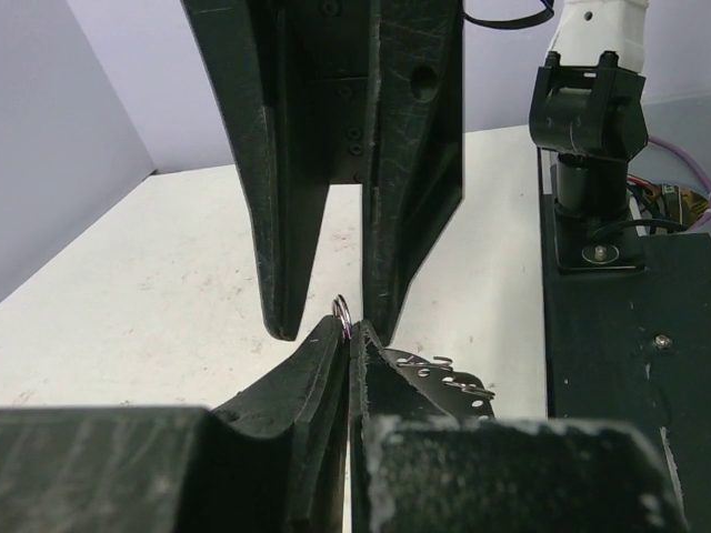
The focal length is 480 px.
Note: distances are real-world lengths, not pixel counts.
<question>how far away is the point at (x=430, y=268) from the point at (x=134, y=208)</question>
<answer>56.8 cm</answer>
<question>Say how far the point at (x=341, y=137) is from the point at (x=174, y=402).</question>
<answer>32.9 cm</answer>
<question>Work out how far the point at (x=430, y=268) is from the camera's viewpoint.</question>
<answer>47.9 cm</answer>
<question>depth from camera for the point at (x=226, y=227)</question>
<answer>67.0 cm</answer>
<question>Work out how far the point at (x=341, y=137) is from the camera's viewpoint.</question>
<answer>18.4 cm</answer>
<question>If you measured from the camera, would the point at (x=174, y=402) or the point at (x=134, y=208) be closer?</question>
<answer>the point at (x=174, y=402)</answer>
